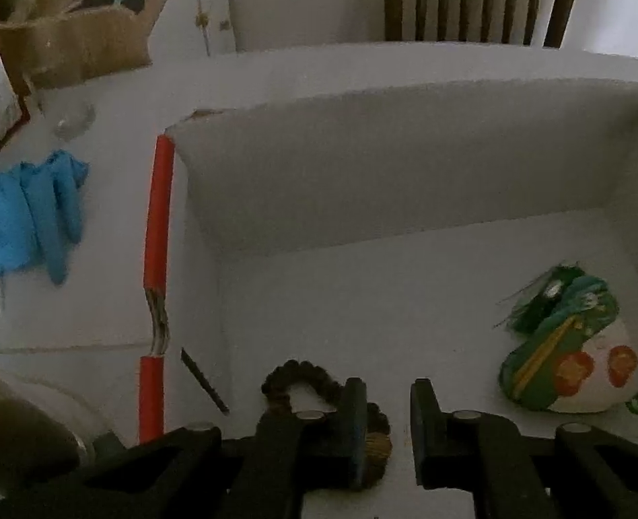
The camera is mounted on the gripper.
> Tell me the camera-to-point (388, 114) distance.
242 millimetres.
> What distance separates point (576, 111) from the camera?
245 millimetres.
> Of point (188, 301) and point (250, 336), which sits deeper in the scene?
Point (250, 336).
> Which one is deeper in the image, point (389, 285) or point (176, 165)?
Point (389, 285).
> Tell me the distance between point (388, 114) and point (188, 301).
130 millimetres.
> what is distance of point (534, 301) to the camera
258 millimetres.
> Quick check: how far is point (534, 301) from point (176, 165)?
199 millimetres.
